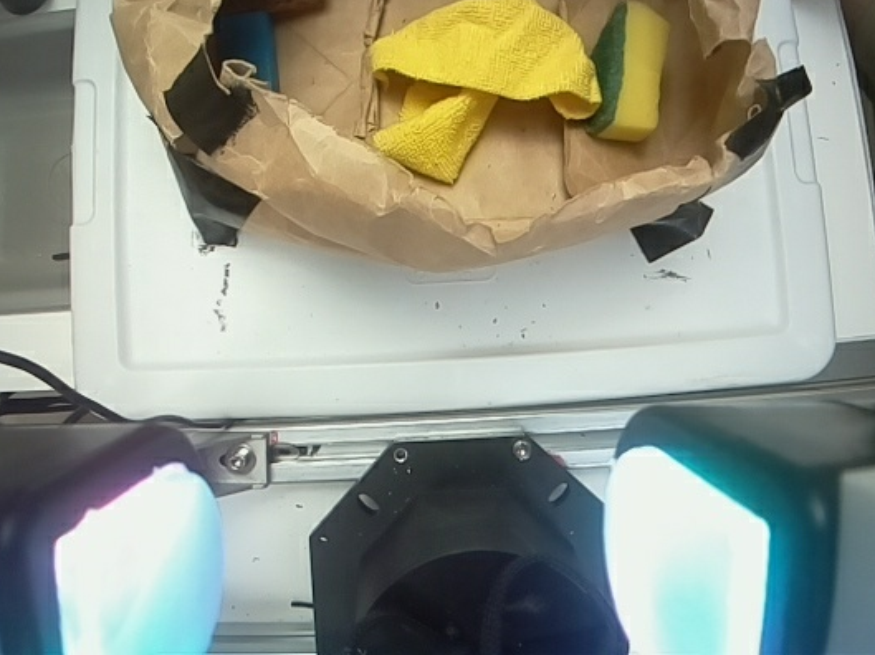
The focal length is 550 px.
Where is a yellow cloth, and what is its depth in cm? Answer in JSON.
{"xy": [490, 47], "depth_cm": 25.9}
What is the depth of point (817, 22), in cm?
29.5
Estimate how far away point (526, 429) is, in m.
0.280
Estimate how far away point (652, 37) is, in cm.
25.7
